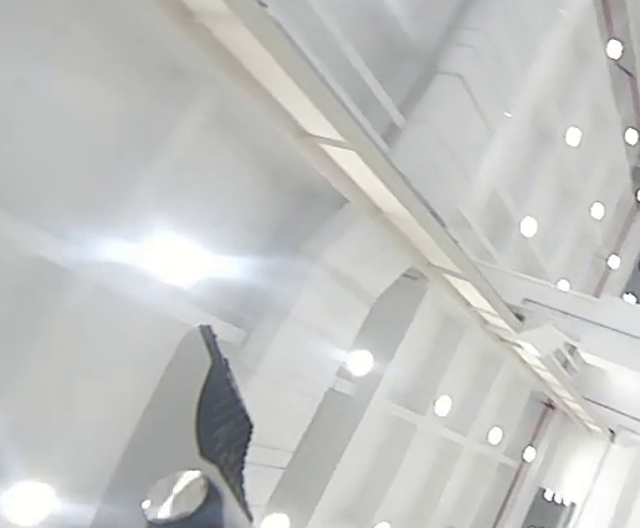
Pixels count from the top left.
Q1. Relative to the camera, is the surface at (608, 429) nearer than the surface at (296, 377)?
(a) Yes
(b) No
A1. (b)

Q2. Relative to the camera, is the surface at (111, 227) nearer than the surface at (507, 374)?
(a) No
(b) Yes
A2. (b)

Q3. Estimate the camera's range to the surface at (5, 373).
(a) 12.5 ft
(b) 7.1 ft
(c) 4.1 ft
(d) 2.3 ft
A3. (a)

Q4. Tell me how far into the scene the surface at (198, 234) sits, measured from the camera.
(a) 5.1 ft
(b) 14.2 ft
(c) 8.5 ft
A4. (b)

Q5. Say the depth of the surface at (47, 234).
(a) 25.9 ft
(b) 12.5 ft
A5. (b)

Q6. Please compute the straight-line distance between the surface at (608, 429) and the surface at (47, 234).
(a) 11.0 ft
(b) 20.2 ft
A6. (b)

